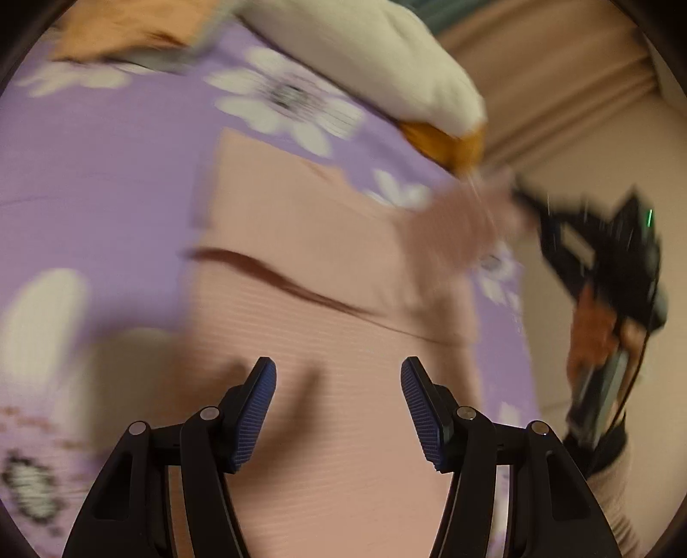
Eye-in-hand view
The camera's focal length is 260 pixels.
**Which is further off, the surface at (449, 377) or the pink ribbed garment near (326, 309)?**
surface at (449, 377)

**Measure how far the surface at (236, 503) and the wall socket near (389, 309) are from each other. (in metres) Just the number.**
Not in the image

